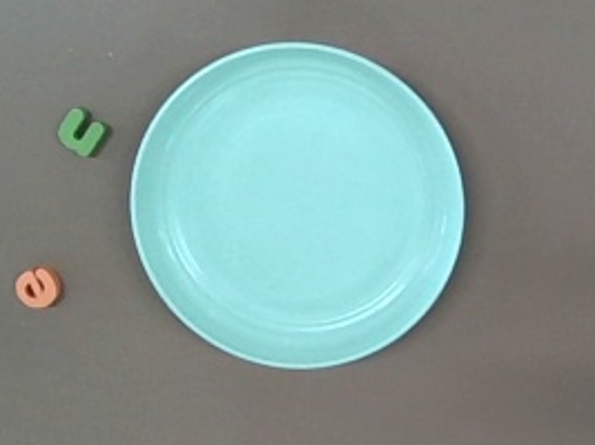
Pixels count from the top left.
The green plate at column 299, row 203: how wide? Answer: 199 mm
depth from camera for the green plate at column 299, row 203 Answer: 535 mm
